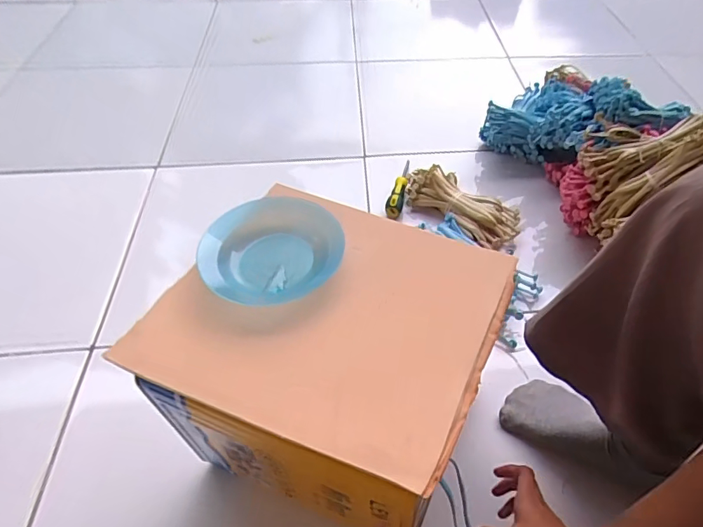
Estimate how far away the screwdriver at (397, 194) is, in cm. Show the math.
Edge pixels: (407, 160), (390, 219)
Actual size across the line of sight ≈ 11.2 cm
Size in pixels = √((407 − 390)² + (219 − 160)²) = 61 px
Focal length ≈ 480 px
Distance from the camera = focal length × actual size / size in pixels = 480 × 11.2 / 61 = 88.1 cm
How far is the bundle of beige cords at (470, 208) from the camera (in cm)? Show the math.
Edge pixels: (409, 175), (517, 236)
Actual size across the line of sight ≈ 21.7 cm
Size in pixels = √((517 − 409)² + (236 − 175)²) = 124 px
Distance from the camera = focal length × actual size / size in pixels = 480 × 21.7 / 124 = 84.0 cm
